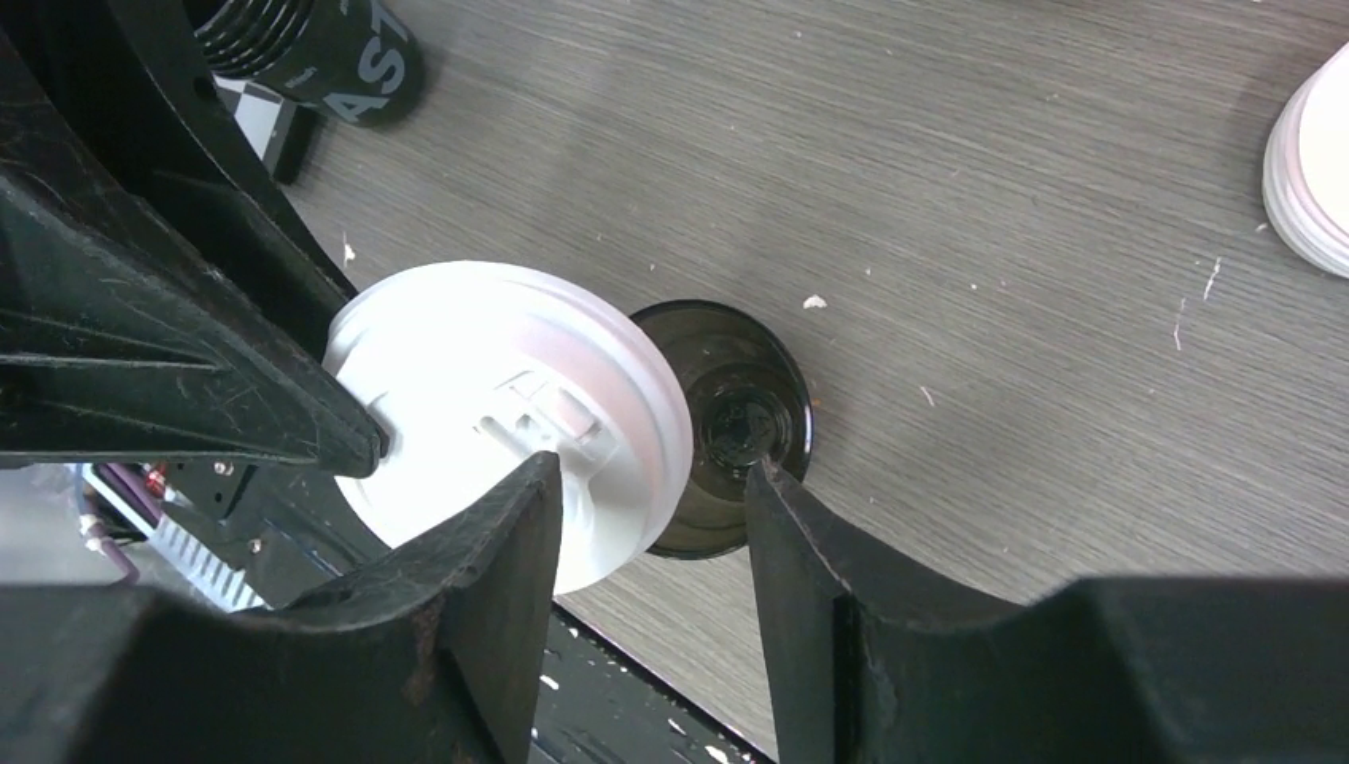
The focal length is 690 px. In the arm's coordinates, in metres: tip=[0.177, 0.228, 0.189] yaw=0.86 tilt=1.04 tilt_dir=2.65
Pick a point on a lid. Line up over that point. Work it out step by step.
Lid: pixel (498, 366)
Spot straight below the gripper: (652, 474)
Offset right in the picture ≈ -0.025 m
Offset up in the picture ≈ 0.022 m
Picture right, in the arm's axes = (cos(yaw), sin(yaw)) = (cos(0.86), sin(0.86)) = (0.652, 0.758)
Picture up, in the arm's axes = (-sin(yaw), cos(yaw)) = (-0.758, 0.652)
Move = offset right · picture right + offset up · picture up = -0.025 · (0.652, 0.758) + 0.022 · (-0.758, 0.652) = (-0.033, -0.005) m
Target = tip + move = (0.177, 0.228) + (-0.033, -0.005) = (0.144, 0.223) m
Length of the move = √((-0.033)² + (-0.005)²) = 0.033 m
Lined up to begin with (within 0.02 m)? 0.033 ≥ 0.02, so no
